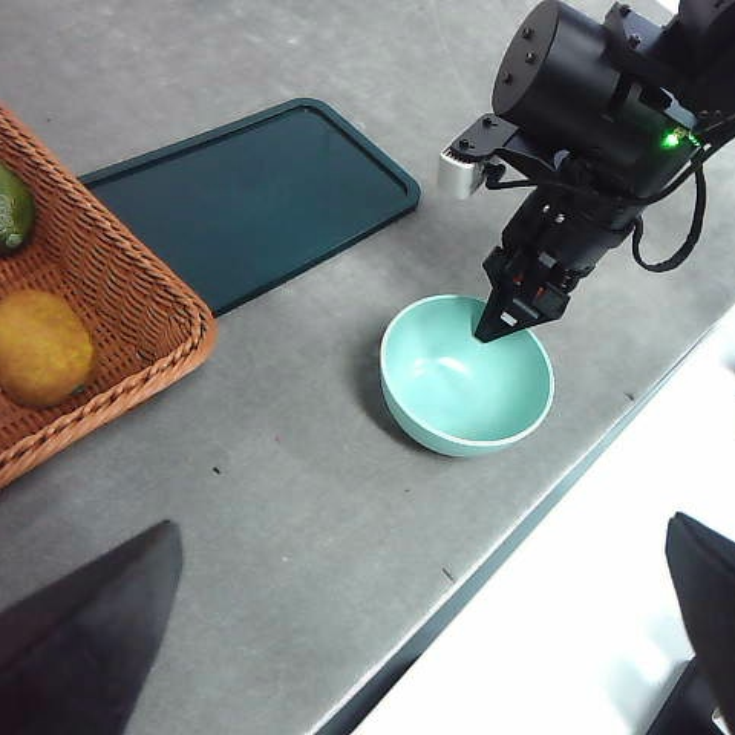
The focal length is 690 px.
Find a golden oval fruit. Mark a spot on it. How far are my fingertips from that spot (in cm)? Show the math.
Where the fingertips would meet: at (432, 535), depth ≈ 12.3 cm
Golden oval fruit: at (37, 346), depth ≈ 39.3 cm
Ahead = object depth − fingertip depth = 39.3 − 12.3 = 27.0 cm
Right of the fingertips ≈ -21.9 cm
Down from the fingertips ≈ -4.2 cm
Total distance = √(ahead² + right² + down²) = √(27.0² + (-21.9)² + (-4.2)²) = 35.0 cm
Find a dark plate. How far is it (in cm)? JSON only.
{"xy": [248, 190], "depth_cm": 57.6}
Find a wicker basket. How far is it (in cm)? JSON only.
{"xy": [126, 307], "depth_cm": 45.0}
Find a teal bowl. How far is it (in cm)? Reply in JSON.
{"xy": [464, 375], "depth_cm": 51.3}
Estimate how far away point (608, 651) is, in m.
0.42
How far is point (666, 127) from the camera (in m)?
0.35
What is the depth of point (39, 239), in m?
0.48
